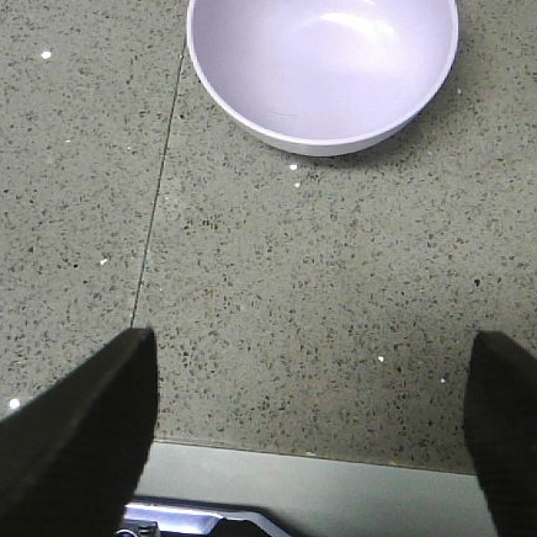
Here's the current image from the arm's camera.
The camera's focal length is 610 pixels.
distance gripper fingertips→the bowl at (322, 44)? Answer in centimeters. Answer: About 26.5 cm.
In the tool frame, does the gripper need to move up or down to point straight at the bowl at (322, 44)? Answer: Up.
